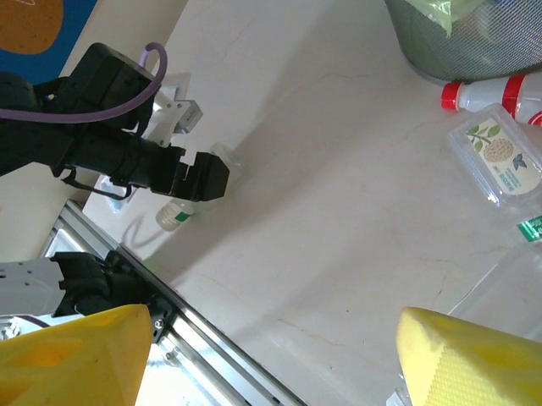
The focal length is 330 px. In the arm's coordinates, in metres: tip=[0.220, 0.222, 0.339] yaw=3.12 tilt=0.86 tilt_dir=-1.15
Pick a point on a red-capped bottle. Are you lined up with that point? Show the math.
Red-capped bottle: at (484, 94)
Spot straight below the gripper: (404, 306)
Gap right in the image ≈ 0.109 m
Gap up in the image ≈ 0.218 m
Image right, in the arm's axes = (cos(yaw), sin(yaw)) = (cos(3.12), sin(3.12)) = (-1.000, 0.022)
Image up, in the arm's axes = (-sin(yaw), cos(yaw)) = (-0.022, -1.000)
Move = gap right · image right + gap up · image up = 0.109 · (-1.000, 0.022) + 0.218 · (-0.022, -1.000) = (-0.114, -0.216) m
New position = tip + move = (0.220, 0.222) + (-0.114, -0.216) = (0.106, 0.006) m
Distance to move = √((-0.114)² + (-0.216)²) = 0.244 m
Lined up (within 0.02 m)? 0.244 ≥ 0.02, so no
